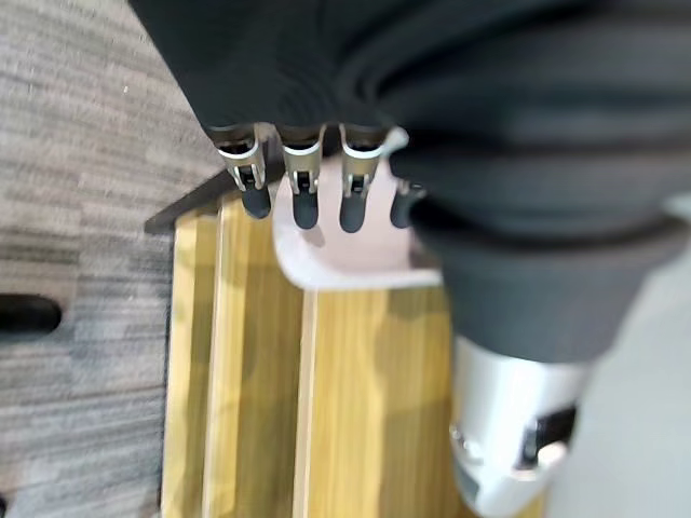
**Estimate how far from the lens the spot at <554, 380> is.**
3.1in.

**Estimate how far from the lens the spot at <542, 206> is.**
2.2in.

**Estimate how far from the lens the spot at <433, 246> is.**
3.0in.

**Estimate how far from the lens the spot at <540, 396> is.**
3.2in.

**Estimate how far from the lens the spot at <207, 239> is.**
20.7in.

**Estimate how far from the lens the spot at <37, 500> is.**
19.0in.

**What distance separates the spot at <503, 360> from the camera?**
2.9in.

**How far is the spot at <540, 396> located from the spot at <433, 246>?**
1.7in.

